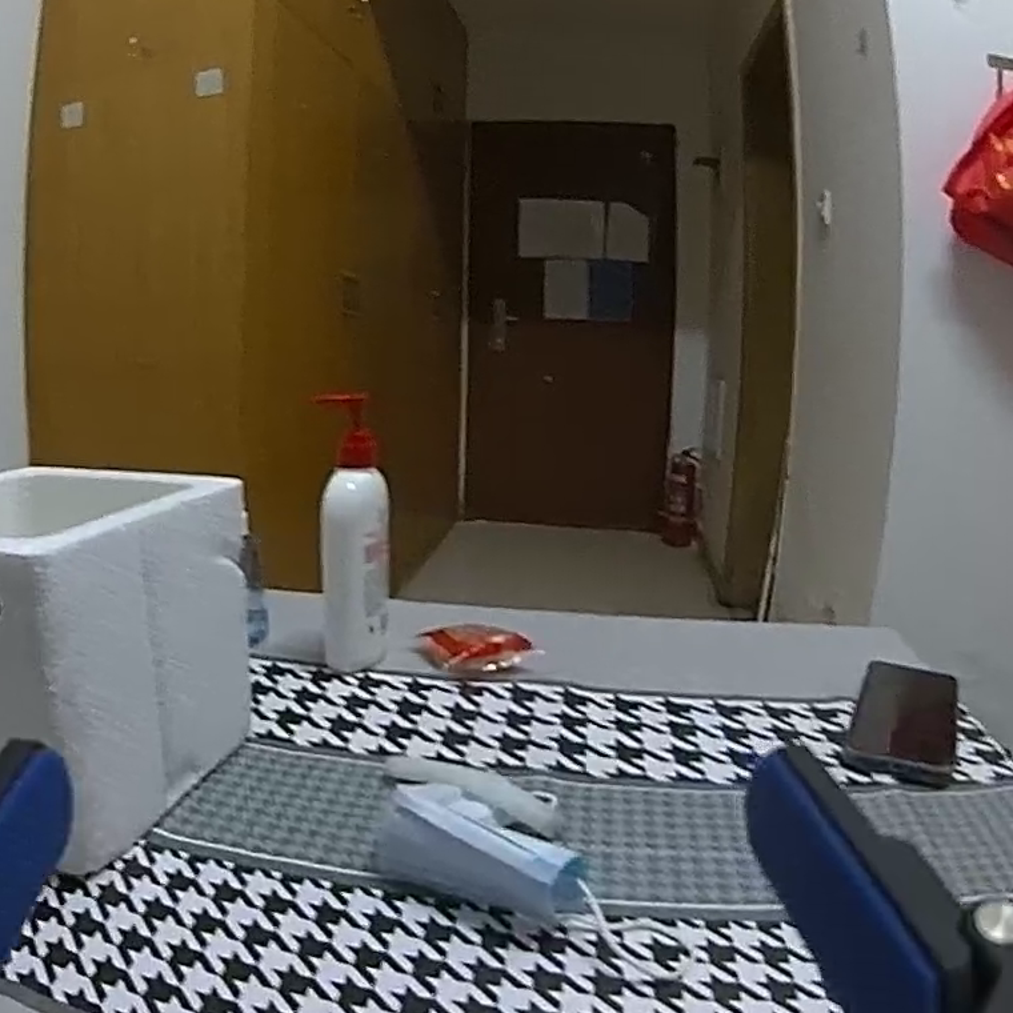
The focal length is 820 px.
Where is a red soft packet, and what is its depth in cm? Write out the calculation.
Pixel: (473, 647)
Edge pixels: (420, 649), (532, 649)
Apparent size = 532 - 420 = 112 px
True size: about 8.4 cm
Depth = focal length * true size / apparent size = 820 * 8.4 / 112 = 61.5 cm
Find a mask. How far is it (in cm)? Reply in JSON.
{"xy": [480, 853], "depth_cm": 31.9}
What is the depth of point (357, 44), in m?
2.133
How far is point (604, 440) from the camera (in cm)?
399.0
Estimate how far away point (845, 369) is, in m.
1.567
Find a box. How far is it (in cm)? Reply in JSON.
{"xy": [87, 633], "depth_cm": 33.0}
